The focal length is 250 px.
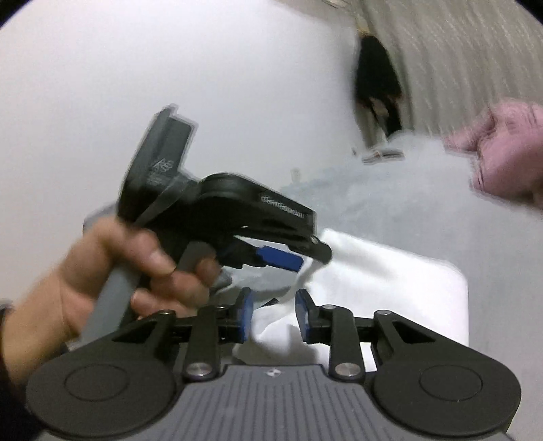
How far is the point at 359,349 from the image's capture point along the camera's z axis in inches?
2.55

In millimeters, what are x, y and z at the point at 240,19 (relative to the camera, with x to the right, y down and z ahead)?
(-176, -1162, 983)

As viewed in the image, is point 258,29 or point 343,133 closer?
point 258,29

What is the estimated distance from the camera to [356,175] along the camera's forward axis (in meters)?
0.81

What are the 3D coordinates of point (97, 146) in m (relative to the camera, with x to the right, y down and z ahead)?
(-0.694, -0.349, 0.776)

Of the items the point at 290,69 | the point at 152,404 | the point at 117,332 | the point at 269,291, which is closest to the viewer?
the point at 152,404

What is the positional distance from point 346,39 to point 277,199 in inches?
94.45

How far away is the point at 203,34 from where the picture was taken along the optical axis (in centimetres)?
89.6

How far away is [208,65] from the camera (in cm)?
99.2

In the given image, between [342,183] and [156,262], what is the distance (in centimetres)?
64.0

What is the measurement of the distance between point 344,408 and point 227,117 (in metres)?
1.34

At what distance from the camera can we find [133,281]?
128 mm

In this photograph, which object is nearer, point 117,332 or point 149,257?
point 117,332

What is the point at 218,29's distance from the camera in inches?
36.68

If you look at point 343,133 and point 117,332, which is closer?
point 117,332

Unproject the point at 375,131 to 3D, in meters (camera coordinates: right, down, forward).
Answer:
(1.046, -1.051, 2.268)

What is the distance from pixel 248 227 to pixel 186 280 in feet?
0.16

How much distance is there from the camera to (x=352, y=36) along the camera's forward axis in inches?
67.81

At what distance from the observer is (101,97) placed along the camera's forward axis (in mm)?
708

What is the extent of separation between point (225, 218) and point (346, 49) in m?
2.38

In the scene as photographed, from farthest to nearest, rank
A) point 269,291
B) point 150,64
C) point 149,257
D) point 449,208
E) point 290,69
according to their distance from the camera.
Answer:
point 290,69, point 150,64, point 449,208, point 269,291, point 149,257

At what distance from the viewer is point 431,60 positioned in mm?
1625

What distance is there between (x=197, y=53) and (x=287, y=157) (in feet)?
2.93
